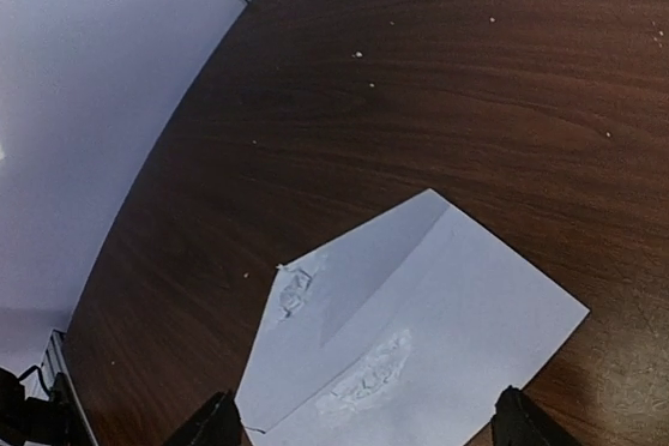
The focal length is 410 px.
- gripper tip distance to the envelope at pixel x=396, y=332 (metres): 0.148
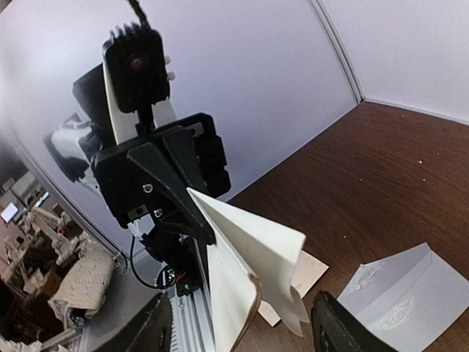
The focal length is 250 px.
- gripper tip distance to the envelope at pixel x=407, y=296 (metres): 0.320
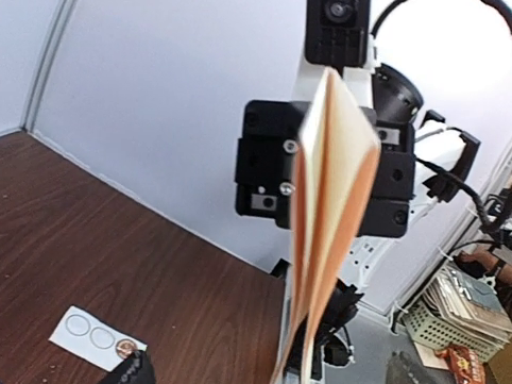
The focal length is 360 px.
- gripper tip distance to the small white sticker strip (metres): 0.397
